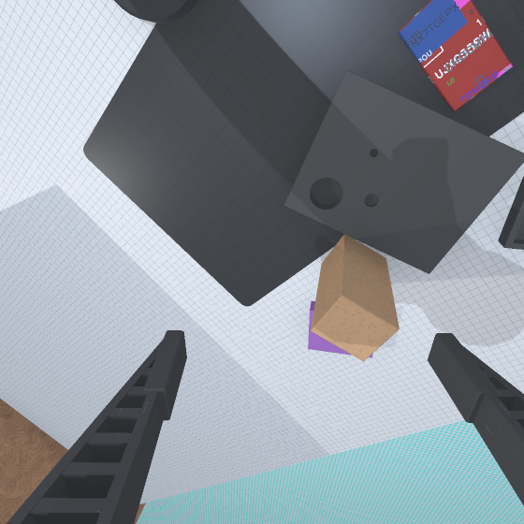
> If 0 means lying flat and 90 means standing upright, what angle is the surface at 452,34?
approximately 0 degrees
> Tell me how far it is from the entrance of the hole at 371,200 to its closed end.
approximately 5 mm
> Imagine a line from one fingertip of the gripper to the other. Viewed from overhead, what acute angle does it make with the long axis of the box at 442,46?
approximately 45 degrees
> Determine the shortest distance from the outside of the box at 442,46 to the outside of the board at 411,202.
approximately 5 mm
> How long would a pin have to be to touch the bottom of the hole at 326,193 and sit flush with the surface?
approximately 15 mm
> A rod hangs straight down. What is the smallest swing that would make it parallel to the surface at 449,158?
approximately 90 degrees
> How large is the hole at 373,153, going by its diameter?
approximately 7 mm
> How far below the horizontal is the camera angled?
approximately 58 degrees
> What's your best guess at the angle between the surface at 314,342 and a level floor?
approximately 0 degrees
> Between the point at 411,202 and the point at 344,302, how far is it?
approximately 118 mm
